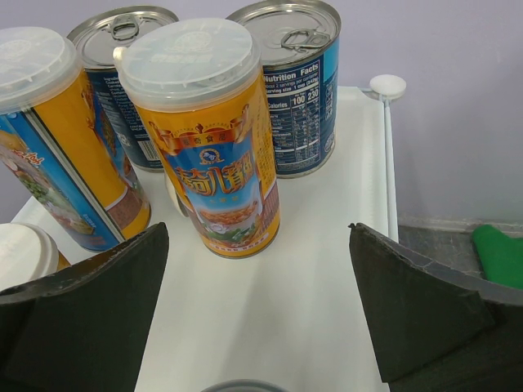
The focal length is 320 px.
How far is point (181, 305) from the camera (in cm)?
21.2
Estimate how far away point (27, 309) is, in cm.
6.3
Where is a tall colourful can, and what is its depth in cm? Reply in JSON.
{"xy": [194, 86], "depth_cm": 13.0}
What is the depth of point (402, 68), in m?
0.37
